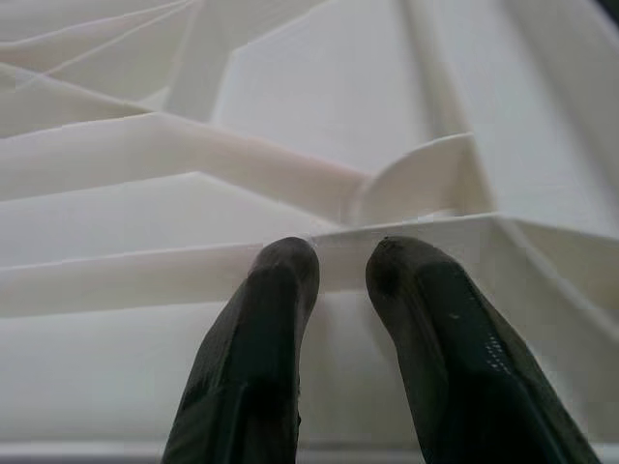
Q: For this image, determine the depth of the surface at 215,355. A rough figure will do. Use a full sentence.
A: The depth of the surface at 215,355 is 6 centimetres.
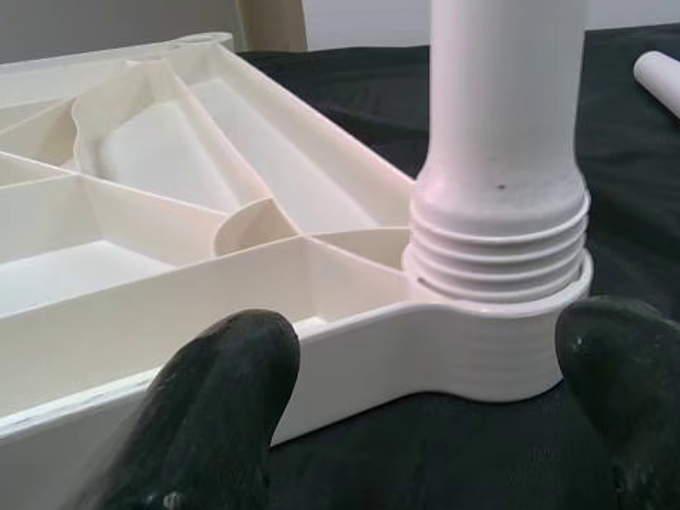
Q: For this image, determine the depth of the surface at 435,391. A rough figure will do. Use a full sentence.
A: The depth of the surface at 435,391 is 16 centimetres.
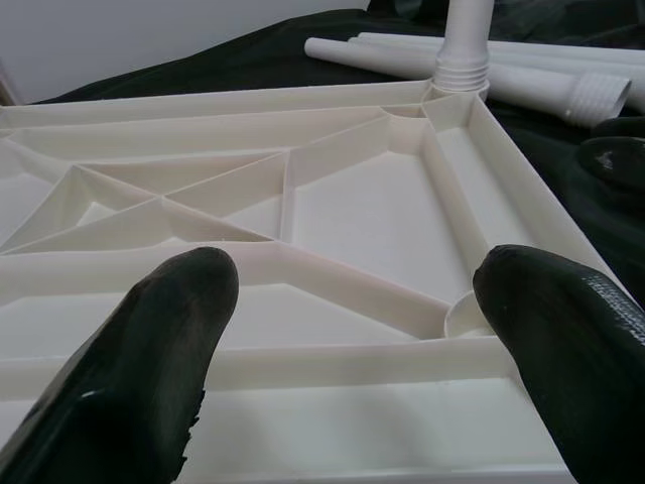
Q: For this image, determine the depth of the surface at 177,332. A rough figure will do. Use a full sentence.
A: The depth of the surface at 177,332 is 7 centimetres.
